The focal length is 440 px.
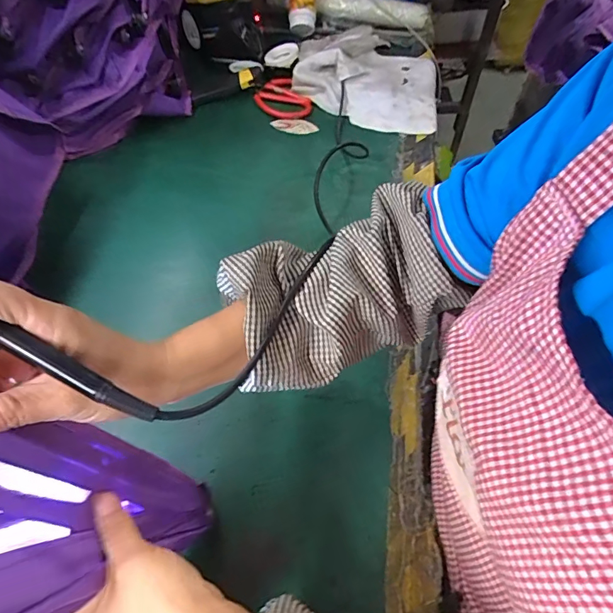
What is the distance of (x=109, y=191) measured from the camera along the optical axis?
59.6 cm

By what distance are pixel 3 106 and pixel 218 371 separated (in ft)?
1.507

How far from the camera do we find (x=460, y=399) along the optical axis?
260 millimetres

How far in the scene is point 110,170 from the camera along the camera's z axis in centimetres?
62.0

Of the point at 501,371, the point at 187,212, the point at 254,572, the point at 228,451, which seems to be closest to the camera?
the point at 501,371

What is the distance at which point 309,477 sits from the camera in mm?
403

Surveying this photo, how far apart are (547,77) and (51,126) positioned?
1165 millimetres

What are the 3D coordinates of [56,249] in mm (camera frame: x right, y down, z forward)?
(-305, -70, 541)

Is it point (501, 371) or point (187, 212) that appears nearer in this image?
point (501, 371)

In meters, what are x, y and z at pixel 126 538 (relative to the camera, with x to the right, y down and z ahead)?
(-0.108, 0.139, 0.265)

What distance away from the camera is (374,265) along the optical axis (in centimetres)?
32.1

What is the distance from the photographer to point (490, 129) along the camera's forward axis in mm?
2249

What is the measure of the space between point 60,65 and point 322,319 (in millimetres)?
574

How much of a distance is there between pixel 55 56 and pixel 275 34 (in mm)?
411

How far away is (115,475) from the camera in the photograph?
29.8cm

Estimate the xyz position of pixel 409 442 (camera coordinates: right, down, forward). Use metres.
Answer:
(0.097, 0.127, 0.414)

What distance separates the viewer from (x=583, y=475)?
18.6cm

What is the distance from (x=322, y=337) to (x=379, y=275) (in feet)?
0.200

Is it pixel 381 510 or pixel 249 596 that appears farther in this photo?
pixel 381 510

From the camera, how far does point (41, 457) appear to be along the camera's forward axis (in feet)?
0.862

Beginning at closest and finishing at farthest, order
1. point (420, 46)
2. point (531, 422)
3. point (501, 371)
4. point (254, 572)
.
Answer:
point (531, 422), point (501, 371), point (254, 572), point (420, 46)

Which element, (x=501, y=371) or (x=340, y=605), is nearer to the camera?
(x=501, y=371)

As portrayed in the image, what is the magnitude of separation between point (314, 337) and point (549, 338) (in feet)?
0.522
